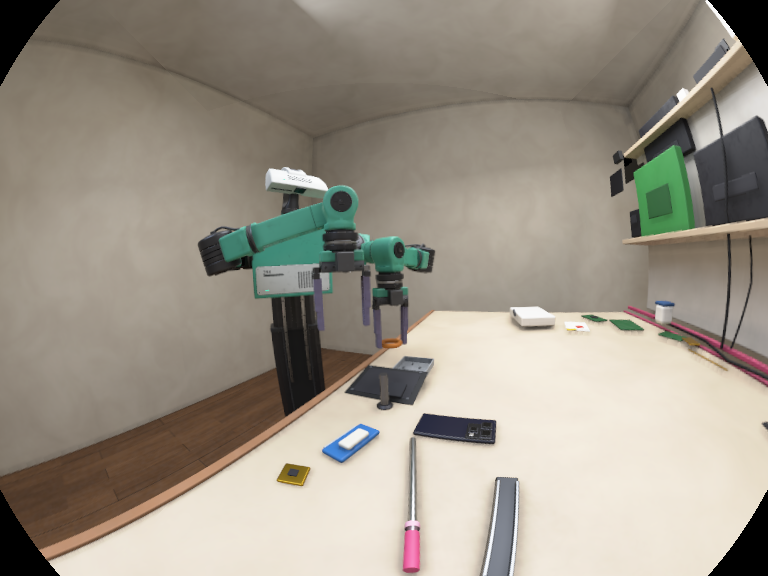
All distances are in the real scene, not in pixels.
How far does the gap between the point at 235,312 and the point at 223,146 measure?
5.345 feet

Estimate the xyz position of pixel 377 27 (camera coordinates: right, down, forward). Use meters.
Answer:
(-0.049, -1.978, 1.279)

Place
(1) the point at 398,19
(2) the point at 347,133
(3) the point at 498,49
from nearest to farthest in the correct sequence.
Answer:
(1) the point at 398,19 < (3) the point at 498,49 < (2) the point at 347,133

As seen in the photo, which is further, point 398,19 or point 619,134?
point 619,134

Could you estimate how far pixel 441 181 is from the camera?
2.597 m

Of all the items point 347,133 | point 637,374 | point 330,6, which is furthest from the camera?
point 347,133

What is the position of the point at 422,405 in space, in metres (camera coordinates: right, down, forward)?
(0.087, 0.265, 0.544)

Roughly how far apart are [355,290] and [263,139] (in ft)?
6.912

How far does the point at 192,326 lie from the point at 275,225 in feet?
6.395

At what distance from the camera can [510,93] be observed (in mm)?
2037

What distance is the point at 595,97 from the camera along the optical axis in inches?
64.45

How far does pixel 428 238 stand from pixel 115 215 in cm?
288.3

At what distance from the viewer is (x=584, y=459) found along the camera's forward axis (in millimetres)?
272

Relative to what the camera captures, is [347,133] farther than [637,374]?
Yes

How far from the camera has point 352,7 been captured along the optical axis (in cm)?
104.9

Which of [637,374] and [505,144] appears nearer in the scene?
[637,374]

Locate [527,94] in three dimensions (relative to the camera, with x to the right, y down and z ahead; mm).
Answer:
(1558, -2101, 1984)

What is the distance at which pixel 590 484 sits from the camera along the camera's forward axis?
0.217 m

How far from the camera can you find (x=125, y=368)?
116.6 cm

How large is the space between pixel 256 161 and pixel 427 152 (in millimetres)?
1876

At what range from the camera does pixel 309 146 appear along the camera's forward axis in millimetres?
3135

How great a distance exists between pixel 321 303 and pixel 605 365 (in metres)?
0.836

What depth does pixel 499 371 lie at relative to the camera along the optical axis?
26.92 inches
